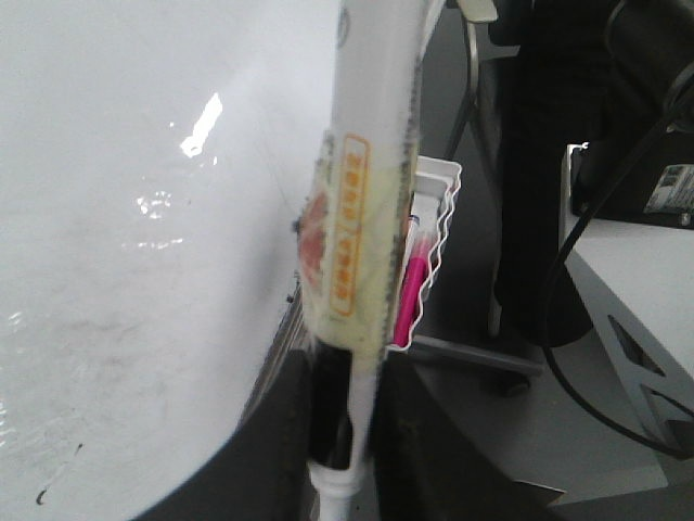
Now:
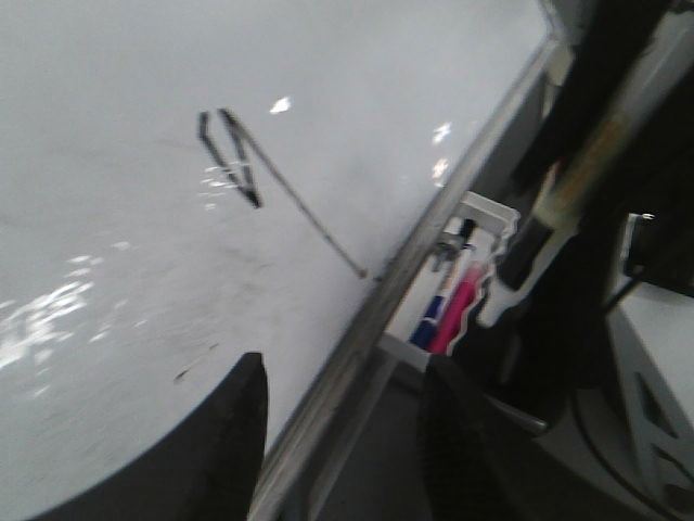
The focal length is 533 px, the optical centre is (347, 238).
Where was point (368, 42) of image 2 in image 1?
[219, 30]
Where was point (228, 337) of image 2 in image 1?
[95, 430]
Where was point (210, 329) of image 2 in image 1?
[68, 429]
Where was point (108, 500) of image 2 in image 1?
on the gripper
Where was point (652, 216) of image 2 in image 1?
[587, 145]
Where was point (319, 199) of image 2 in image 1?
[191, 228]
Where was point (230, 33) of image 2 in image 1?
[24, 59]
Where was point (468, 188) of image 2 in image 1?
hidden
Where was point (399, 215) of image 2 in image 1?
hidden
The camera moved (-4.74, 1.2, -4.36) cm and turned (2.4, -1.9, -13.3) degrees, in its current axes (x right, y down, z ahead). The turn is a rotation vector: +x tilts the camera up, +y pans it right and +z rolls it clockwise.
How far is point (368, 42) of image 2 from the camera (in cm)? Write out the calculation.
Match in image 1: (219, 30)
Lens distortion: small
With the camera's turn undone = (219, 30) rotated by (-2.4, 1.9, 13.3) degrees = (287, 35)
Parallax in x = 287 - 368 = -81 px
Pixels from centre = 287 - 347 = -60 px
Depth = (focal length × move right - pixels from centre × move ahead) / parallax = (533 × (-4.74) - (-60) × (-4.36)) / (-81) = (-2526.42 - 261.6) / (-81) = -2788.02 / (-81) = 34.4 cm
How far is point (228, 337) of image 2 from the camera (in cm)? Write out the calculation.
Match in image 1: (95, 430)
Lens distortion: small
With the camera's turn undone = (95, 430) rotated by (-2.4, 1.9, 13.3) degrees = (73, 391)
Parallax in x = 73 - 228 = -155 px
Pixels from centre = 73 - 347 = -274 px
Depth = (focal length × move right - pixels from centre × move ahead) / parallax = (533 × (-4.74) - (-274) × (-4.36)) / (-155) = (-2526.42 - 1194.64) / (-155) = -3721.06 / (-155) = 24.0 cm
